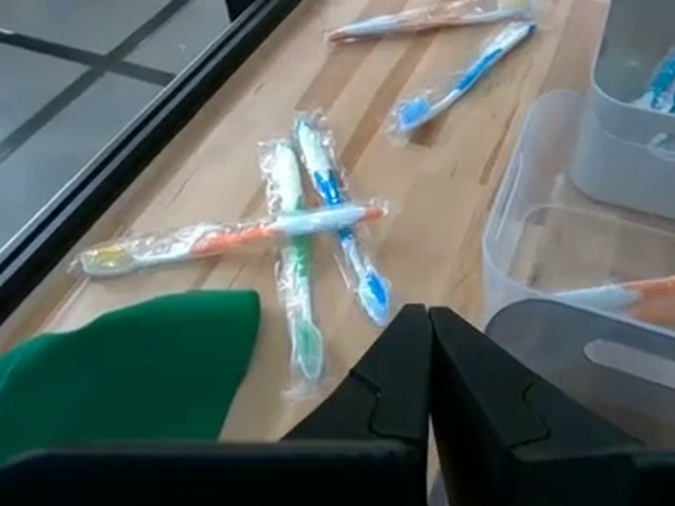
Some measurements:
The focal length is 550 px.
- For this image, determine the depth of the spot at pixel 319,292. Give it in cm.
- Around 32.3 cm.
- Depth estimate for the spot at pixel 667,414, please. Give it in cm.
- 23.8 cm, roughly.
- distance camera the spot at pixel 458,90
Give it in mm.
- 417 mm or so.
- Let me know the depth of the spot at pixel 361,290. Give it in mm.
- Roughly 310 mm from the viewpoint.
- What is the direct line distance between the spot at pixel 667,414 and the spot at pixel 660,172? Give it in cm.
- About 14.0 cm apart.
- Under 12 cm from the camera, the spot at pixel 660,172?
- No
